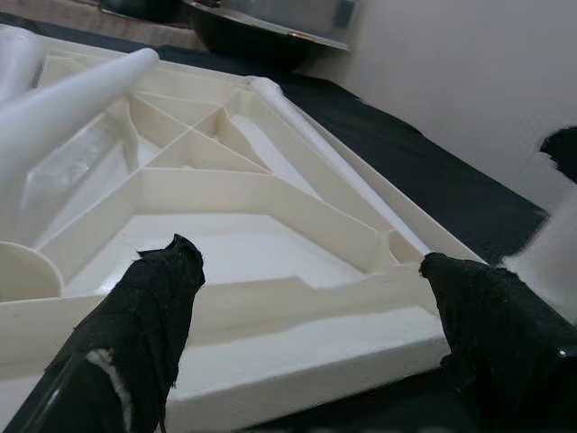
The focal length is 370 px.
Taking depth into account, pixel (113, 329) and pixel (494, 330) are 0.071 meters apart.
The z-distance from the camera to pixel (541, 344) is 0.061 meters.
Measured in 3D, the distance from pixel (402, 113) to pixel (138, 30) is 0.728 meters.
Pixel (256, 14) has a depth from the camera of 0.815 meters.
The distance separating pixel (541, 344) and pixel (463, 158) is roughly 0.705 meters.
